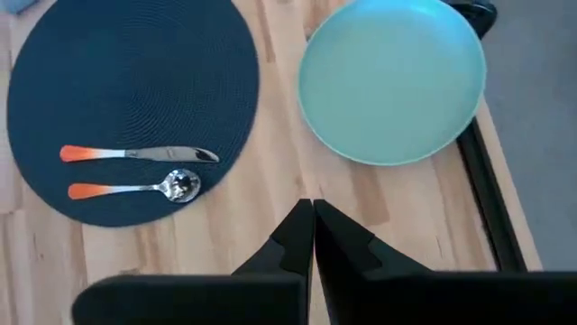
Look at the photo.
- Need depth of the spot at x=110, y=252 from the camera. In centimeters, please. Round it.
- 38 cm
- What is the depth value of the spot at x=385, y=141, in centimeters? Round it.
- 33 cm
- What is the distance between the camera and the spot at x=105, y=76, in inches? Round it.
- 16 in
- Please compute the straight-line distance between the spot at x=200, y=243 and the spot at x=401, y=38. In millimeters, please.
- 345 mm
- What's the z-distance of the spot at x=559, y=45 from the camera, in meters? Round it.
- 1.07 m
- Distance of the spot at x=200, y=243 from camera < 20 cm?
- No
